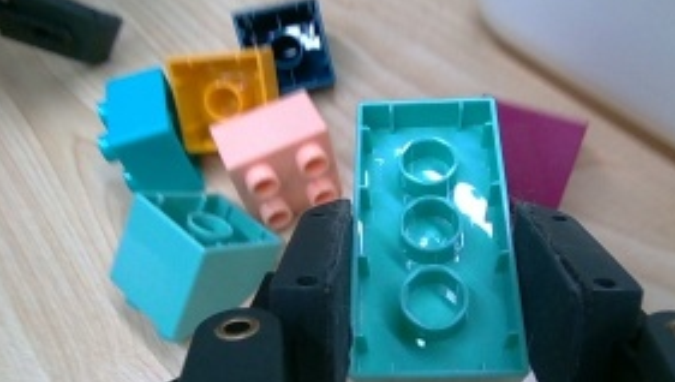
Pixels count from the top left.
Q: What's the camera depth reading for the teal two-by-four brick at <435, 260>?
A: I'd say 0.100 m.
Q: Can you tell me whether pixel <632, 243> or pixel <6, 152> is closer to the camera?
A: Pixel <632, 243> is nearer.
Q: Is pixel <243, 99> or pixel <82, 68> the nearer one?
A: Pixel <243, 99> is closest.
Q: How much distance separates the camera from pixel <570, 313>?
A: I'd say 0.073 m.
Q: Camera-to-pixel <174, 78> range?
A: Pixel <174, 78> sits about 0.181 m away.
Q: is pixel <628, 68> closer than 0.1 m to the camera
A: No
